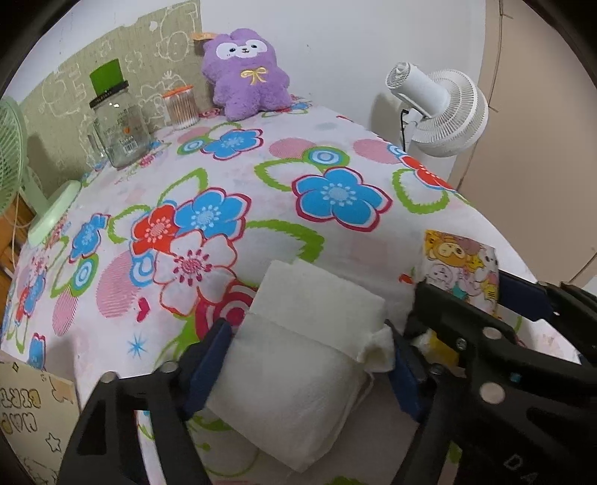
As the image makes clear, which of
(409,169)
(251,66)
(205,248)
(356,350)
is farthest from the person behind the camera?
(251,66)

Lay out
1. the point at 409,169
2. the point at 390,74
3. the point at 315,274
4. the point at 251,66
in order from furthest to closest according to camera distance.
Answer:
the point at 390,74 > the point at 251,66 > the point at 409,169 > the point at 315,274

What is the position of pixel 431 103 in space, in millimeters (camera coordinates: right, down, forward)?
(323, -388, 397)

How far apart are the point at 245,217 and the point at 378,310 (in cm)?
12.5

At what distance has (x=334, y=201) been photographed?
0.591 ft

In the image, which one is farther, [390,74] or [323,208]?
[390,74]

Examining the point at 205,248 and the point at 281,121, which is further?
the point at 281,121

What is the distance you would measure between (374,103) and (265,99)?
0.43 m

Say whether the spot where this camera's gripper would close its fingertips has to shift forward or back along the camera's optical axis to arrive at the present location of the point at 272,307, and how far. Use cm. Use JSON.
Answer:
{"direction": "back", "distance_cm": 2.6}

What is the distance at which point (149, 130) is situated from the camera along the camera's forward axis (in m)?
0.35

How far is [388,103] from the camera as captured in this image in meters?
0.56

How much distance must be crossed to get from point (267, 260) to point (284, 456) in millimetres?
115

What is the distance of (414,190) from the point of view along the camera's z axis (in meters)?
0.19

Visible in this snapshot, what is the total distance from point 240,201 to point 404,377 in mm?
173

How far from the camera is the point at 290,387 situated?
0.264ft

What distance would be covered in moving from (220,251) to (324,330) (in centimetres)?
9.9

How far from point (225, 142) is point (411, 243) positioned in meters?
0.26

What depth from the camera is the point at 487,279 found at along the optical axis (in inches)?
3.65

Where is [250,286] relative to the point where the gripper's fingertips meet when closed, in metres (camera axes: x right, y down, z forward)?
(-0.030, -0.019, 0.009)

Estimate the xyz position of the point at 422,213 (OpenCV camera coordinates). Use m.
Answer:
(0.101, -0.039, 0.170)

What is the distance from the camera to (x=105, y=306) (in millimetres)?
132

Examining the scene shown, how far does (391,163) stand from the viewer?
21.5cm

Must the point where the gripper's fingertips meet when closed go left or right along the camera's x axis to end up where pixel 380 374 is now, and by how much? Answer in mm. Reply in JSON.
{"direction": "right", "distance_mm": 42}

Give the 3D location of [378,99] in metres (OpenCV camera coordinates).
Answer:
(0.237, -0.489, 0.539)

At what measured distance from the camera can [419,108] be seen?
425mm

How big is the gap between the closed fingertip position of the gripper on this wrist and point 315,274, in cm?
3.6

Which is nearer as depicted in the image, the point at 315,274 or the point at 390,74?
the point at 315,274
